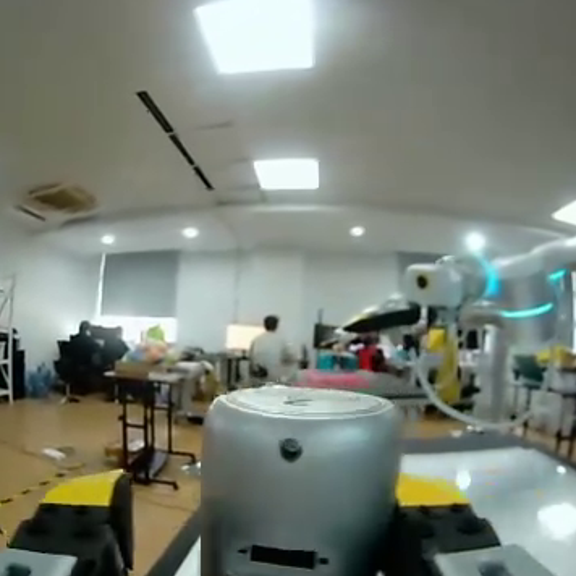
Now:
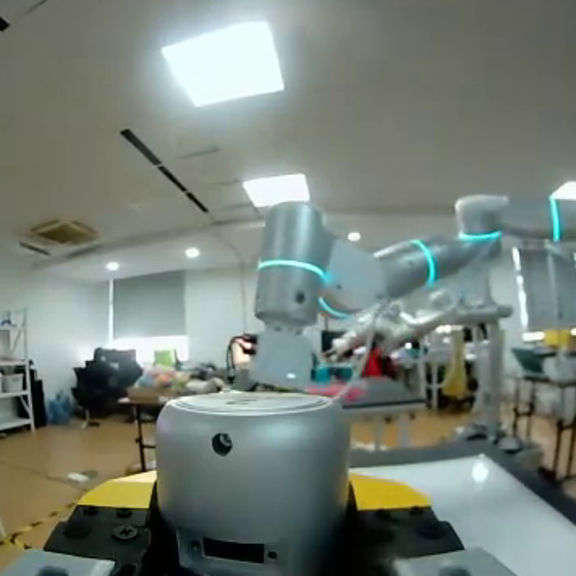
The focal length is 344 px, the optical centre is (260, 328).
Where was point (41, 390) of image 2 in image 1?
[22, 361]
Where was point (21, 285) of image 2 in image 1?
[12, 250]
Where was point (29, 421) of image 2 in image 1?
[8, 392]
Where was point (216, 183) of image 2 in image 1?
[225, 160]
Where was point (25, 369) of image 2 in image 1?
[8, 338]
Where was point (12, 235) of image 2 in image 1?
[9, 197]
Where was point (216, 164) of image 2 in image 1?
[229, 139]
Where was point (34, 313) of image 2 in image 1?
[23, 280]
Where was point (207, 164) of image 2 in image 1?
[220, 138]
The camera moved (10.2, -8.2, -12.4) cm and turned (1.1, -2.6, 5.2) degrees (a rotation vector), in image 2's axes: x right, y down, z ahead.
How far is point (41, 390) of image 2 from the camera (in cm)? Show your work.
In image 1: (22, 361)
Lens distortion: too large to triangulate
Estimated depth ≈ 432.8 cm
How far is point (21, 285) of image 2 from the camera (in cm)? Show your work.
In image 1: (12, 250)
Lens distortion: too large to triangulate
Estimated depth ≈ 422.7 cm
